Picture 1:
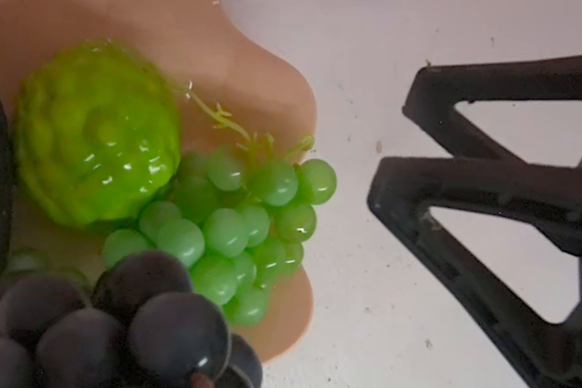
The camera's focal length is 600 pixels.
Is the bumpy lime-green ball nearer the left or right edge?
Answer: left
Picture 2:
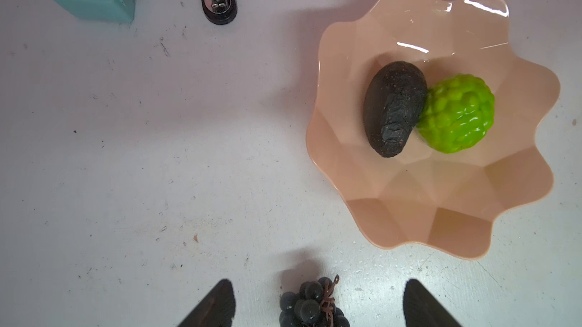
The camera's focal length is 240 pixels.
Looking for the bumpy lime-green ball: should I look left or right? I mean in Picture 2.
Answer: right
